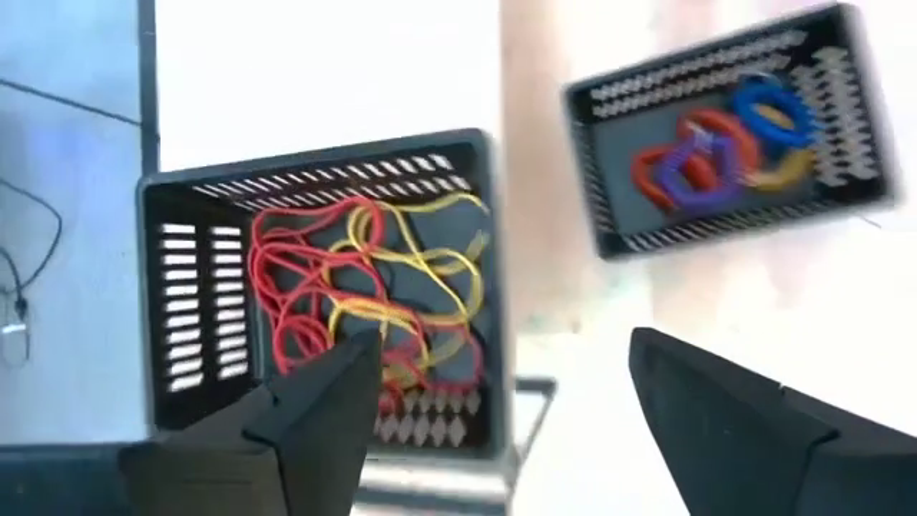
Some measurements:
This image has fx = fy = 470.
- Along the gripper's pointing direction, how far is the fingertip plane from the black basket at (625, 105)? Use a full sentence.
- The fingertips would draw even with the black basket at (625, 105) after a forward move of 25.2 centimeters.
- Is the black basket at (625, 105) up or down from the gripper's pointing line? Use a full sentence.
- In the gripper frame, pointing straight at the black basket at (625, 105) requires the gripper to move up.
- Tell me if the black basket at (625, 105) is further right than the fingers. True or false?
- true
